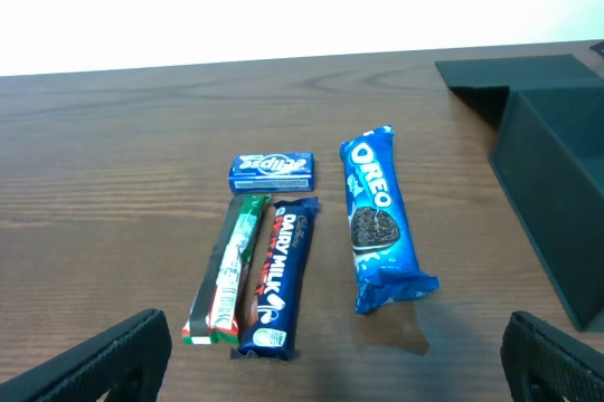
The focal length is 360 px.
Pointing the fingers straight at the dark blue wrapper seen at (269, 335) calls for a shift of 39 millimetres left and 101 millimetres down.
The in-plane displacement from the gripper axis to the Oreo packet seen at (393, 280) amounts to 38 millimetres right and 74 millimetres down.
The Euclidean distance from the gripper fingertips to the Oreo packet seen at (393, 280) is 141 millimetres.
